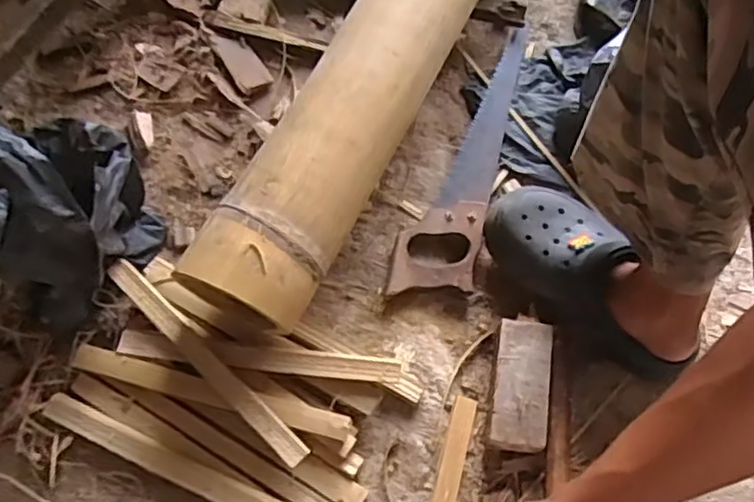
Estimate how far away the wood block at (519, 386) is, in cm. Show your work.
Edges: (530, 320), (516, 453)
Real size ≈ 14.2 cm
Size in pixels = sqrt((530 - 516)^2 + (453 - 320)^2) = 134 px
Focal length ≈ 660 px
Distance from the camera = focal length * real size / size in pixels = 660 * 14.2 / 134 = 69.9 cm
